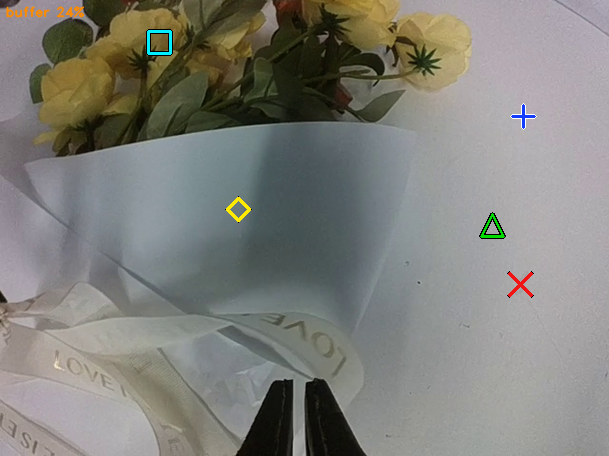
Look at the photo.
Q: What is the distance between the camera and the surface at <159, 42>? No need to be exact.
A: about 16 centimeters
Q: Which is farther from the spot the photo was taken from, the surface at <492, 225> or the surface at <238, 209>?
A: the surface at <492, 225>
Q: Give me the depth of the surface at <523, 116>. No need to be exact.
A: about 21 centimeters
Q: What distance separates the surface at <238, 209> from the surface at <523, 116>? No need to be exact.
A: about 23 centimeters
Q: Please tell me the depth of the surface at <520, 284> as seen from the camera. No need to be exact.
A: about 18 centimeters
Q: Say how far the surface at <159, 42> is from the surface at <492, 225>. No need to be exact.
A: about 23 centimeters
